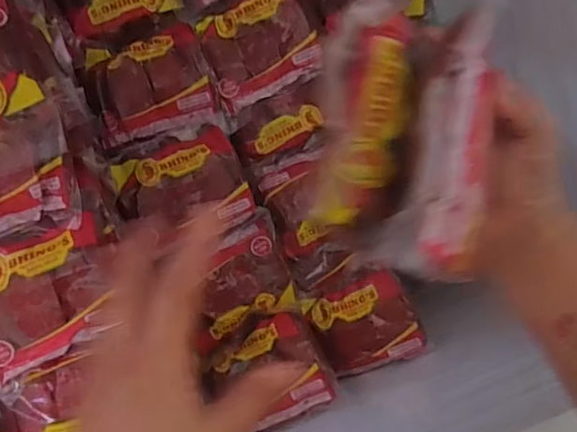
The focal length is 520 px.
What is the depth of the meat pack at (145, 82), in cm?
53.7
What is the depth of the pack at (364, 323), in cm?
56.3
